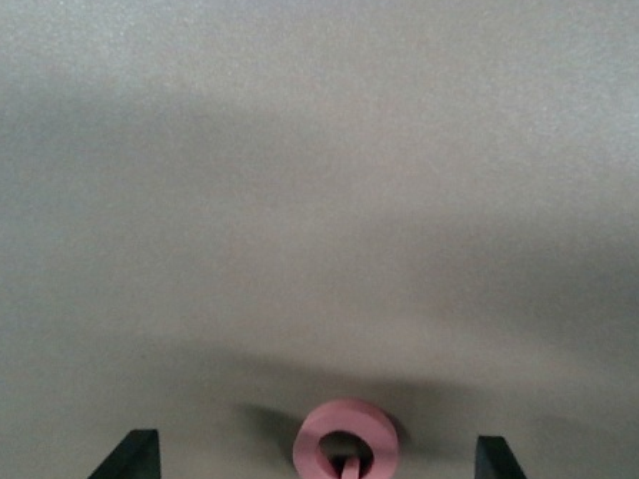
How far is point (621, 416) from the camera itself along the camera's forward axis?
0.536 feet

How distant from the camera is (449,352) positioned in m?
0.166

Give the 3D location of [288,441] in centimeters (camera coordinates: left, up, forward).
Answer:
(1.0, -6.5, 17.8)

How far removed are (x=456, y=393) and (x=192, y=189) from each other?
0.332 feet

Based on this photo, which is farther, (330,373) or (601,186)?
(330,373)

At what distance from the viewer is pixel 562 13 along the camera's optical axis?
0.474 ft

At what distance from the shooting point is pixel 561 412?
0.165 m

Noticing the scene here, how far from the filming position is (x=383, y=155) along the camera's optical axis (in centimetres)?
15.7

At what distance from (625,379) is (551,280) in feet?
0.130

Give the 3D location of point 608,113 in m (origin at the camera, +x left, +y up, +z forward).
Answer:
(-0.079, 0.035, 0.148)

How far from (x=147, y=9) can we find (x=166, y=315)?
0.089 meters

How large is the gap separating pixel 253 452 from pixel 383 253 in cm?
7.9

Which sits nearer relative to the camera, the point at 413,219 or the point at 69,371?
the point at 413,219

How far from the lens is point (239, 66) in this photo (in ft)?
0.516

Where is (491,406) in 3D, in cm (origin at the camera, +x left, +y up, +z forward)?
(-5.3, -5.2, 16.8)

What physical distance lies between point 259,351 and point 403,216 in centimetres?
6.1

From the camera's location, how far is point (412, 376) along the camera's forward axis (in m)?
0.169

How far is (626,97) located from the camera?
0.146 metres

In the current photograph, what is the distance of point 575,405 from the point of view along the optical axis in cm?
16.4

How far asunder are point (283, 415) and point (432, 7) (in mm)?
128
